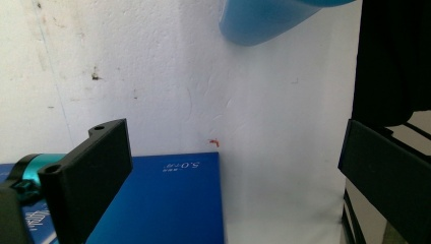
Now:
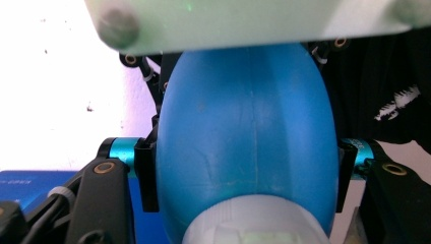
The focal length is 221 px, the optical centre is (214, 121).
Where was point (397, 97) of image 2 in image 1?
out of view
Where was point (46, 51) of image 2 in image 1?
[39, 5]
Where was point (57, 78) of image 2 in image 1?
[55, 40]
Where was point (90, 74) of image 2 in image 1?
[95, 31]
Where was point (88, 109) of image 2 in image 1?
[94, 77]
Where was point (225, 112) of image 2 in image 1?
out of view
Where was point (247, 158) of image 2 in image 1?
out of view
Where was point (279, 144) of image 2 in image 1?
out of view
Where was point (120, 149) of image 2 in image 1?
moved
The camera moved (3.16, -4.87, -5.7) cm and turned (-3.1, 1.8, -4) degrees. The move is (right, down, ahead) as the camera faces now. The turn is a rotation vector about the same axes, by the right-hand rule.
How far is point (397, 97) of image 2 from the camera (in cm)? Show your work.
Same point in image 1: out of view, so can't triangulate
Estimated depth ≈ 33.0 cm
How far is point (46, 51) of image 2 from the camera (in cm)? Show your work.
Same point in image 1: (39, 5)
Lens distortion: small
Without the rotation = (39, 5) rotated by (3.1, -1.8, 4) degrees = (31, -27)
Disparity in y = -27 − 51 = -78 px
Pixels from centre = -27 − 121 = -148 px
Depth = (focal length × move down − pixels from centre × move ahead) ÷ disparity = (221 × (-4.87) − (-148) × (-5.7)) ÷ (-78) = (-1076.27 − 843.6) ÷ (-78) = -1919.87 ÷ (-78) = 24.6 cm
